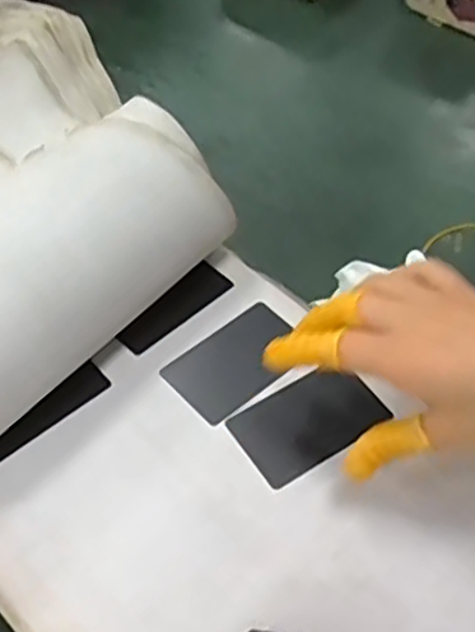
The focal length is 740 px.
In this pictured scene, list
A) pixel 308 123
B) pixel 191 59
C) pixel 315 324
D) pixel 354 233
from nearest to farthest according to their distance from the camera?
pixel 315 324 → pixel 354 233 → pixel 308 123 → pixel 191 59

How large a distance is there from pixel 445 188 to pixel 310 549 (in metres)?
0.33

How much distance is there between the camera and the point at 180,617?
14.00 inches

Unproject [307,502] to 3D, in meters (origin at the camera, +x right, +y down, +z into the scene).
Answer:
(0.038, 0.101, 0.389)

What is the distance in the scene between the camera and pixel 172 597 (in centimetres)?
36.3

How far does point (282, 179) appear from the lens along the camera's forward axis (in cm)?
61.5

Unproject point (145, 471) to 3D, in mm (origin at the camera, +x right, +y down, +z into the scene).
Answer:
(-52, 88, 410)

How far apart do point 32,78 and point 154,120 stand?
21.5 cm

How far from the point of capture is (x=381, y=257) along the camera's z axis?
535 mm

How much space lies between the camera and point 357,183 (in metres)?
0.61

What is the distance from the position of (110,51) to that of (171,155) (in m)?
0.34

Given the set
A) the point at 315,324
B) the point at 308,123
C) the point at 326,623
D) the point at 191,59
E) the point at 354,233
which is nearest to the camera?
the point at 326,623

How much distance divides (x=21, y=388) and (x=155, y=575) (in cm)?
12.4

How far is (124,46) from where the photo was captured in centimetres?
74.5

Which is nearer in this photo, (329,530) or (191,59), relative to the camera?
(329,530)

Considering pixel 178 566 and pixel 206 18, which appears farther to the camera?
pixel 206 18

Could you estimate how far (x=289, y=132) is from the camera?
2.142 ft

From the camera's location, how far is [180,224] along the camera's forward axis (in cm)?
43.9

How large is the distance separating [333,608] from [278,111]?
456mm

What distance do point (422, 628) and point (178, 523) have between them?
13.5cm

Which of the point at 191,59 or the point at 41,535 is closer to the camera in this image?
the point at 41,535

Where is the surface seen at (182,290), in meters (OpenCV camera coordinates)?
(-0.036, -0.016, 0.489)

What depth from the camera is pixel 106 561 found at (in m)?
0.38
